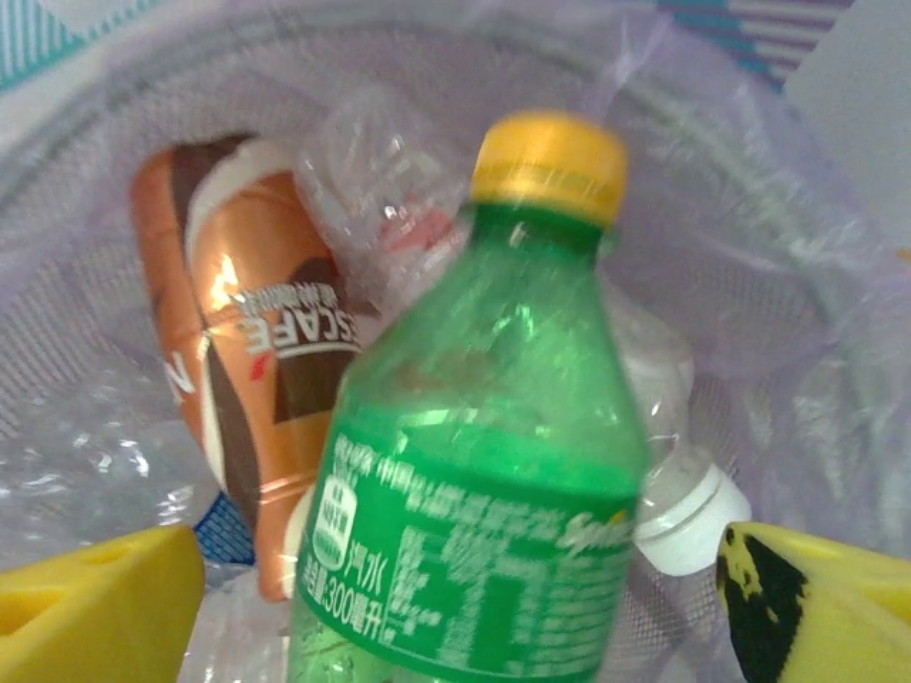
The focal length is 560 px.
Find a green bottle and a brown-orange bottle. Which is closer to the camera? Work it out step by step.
Green bottle: at (484, 512), depth ≈ 9.3 cm
Brown-orange bottle: at (235, 384), depth ≈ 15.1 cm
Comparison: 9.3 < 15.1
Answer: green bottle
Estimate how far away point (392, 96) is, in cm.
17.3
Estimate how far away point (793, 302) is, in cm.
13.3
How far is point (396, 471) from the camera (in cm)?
9.7
